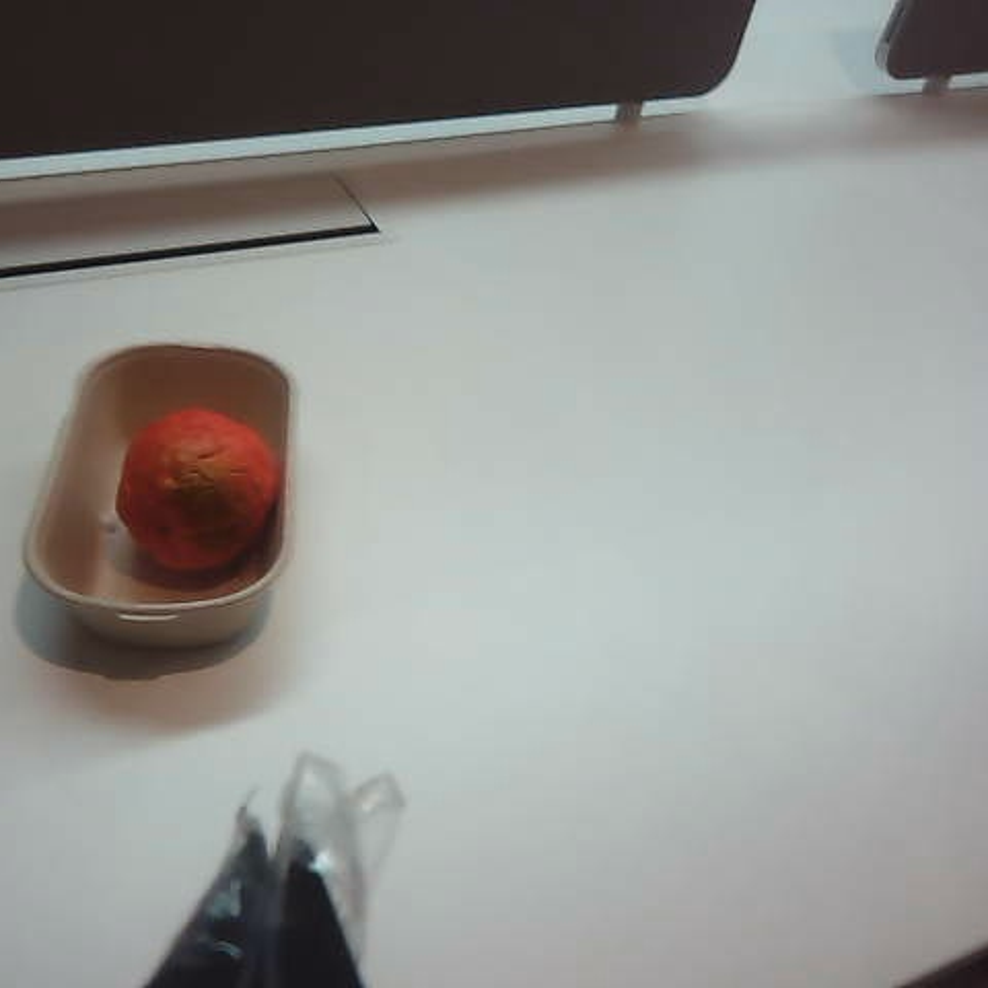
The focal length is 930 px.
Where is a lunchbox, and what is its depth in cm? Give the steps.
Position in the image: (83, 556)
Opposite edges: (44, 489), (289, 501)
Span in pixels = sqrt((289 - 44)^2 + (501 - 489)^2) = 245 px
Physical span: about 11.0 cm
Distance from the camera = focal length * physical span / span in pixels = 930 * 11.0 / 245 = 41.8 cm
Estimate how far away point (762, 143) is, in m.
0.888
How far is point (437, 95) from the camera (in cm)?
78.9
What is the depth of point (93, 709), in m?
0.395
